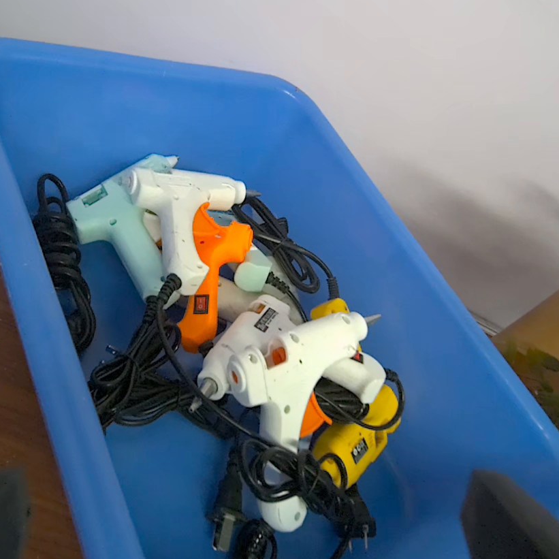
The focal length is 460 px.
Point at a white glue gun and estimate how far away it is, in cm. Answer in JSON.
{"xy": [269, 359], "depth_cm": 28.8}
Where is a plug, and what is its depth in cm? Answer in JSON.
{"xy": [229, 506], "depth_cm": 28.4}
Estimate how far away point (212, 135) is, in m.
0.431
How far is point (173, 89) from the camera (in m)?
0.374
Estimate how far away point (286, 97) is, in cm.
43.7
